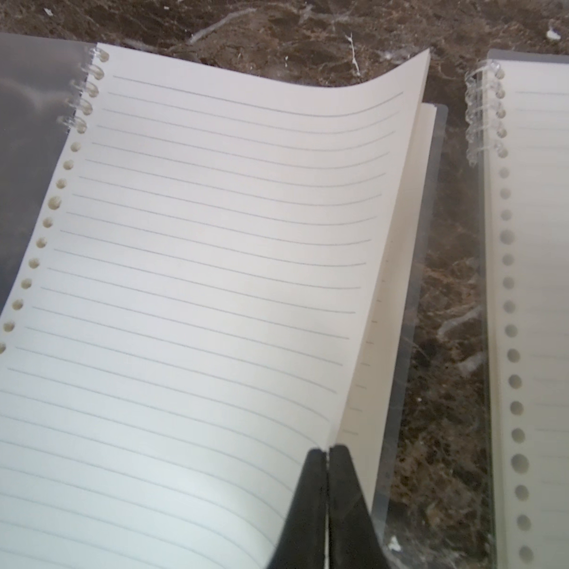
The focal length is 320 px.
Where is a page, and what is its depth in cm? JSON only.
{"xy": [160, 388], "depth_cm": 13.2}
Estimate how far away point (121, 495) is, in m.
0.125
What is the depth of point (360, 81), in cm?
16.6
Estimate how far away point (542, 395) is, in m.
0.127
